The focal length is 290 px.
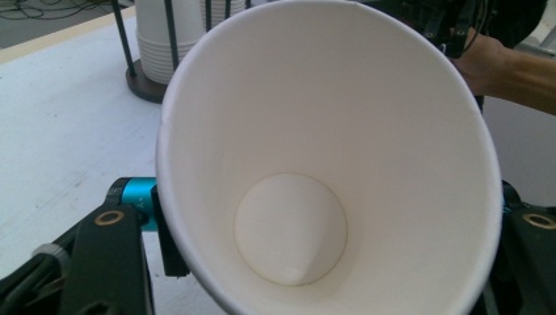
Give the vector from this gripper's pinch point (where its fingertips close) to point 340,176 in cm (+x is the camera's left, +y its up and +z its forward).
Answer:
(-1.8, -0.1, 1.2)

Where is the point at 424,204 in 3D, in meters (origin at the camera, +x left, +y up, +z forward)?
(-0.043, -0.014, 0.084)

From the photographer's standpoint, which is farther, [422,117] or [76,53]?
[76,53]

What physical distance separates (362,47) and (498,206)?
58mm

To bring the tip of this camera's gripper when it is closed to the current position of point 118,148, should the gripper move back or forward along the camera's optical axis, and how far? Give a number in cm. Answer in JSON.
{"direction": "forward", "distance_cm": 14.8}

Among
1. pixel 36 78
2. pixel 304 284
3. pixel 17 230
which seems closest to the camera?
pixel 304 284

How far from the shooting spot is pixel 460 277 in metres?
0.064

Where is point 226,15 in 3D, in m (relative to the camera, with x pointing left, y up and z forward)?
(0.065, 0.178, 0.355)

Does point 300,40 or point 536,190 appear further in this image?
point 536,190

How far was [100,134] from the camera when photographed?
0.892ft

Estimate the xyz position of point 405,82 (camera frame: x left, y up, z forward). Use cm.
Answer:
(-4.0, 2.3, 8.8)

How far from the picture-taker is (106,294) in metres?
0.049

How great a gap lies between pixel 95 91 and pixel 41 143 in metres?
0.090

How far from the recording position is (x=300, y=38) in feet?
0.295

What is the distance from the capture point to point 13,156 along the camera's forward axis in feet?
0.782

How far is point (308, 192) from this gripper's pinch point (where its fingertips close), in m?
0.025

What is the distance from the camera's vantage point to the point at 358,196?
0.116 metres

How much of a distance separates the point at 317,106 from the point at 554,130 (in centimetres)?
187.6

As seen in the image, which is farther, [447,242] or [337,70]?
[337,70]

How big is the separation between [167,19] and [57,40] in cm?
28.5

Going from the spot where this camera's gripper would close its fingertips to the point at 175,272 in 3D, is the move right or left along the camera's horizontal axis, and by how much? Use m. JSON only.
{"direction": "left", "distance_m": 0.041}

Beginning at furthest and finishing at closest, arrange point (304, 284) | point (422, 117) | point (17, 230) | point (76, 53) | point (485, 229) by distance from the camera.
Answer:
1. point (76, 53)
2. point (17, 230)
3. point (304, 284)
4. point (422, 117)
5. point (485, 229)

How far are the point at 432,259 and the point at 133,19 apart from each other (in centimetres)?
54.7

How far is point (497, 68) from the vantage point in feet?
0.954

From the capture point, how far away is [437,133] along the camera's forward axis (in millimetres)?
84

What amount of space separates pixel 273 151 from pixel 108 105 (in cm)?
26.0

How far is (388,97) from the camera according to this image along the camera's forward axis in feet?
0.305
